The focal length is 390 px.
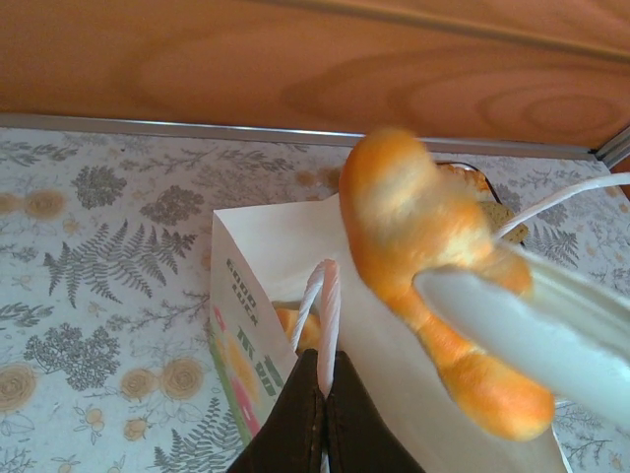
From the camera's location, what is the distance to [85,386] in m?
0.354

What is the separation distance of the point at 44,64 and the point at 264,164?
0.284 m

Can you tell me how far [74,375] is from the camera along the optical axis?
1.168ft

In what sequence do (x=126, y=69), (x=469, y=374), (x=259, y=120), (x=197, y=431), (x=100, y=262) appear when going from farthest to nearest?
1. (x=259, y=120)
2. (x=126, y=69)
3. (x=100, y=262)
4. (x=197, y=431)
5. (x=469, y=374)

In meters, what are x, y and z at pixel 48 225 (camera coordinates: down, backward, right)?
(-0.011, -0.419, -0.294)

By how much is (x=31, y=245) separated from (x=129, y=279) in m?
0.107

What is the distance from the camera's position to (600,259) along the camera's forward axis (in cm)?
62.6

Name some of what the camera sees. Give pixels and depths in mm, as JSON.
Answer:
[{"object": "metal rail", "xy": [197, 128], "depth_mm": 545}]

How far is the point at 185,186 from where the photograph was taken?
0.489 meters

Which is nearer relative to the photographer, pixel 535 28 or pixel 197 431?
pixel 197 431

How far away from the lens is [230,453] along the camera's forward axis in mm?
358

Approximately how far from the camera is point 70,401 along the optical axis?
34.5 centimetres

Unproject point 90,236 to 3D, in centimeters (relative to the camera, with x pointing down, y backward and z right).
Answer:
(0.1, -42.5, -25.1)

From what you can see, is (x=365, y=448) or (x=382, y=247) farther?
(x=382, y=247)

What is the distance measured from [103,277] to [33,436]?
15.1cm

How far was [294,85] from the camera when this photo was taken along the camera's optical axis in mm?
543

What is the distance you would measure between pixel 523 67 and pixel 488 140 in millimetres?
154

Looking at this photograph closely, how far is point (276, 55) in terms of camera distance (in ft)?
1.637
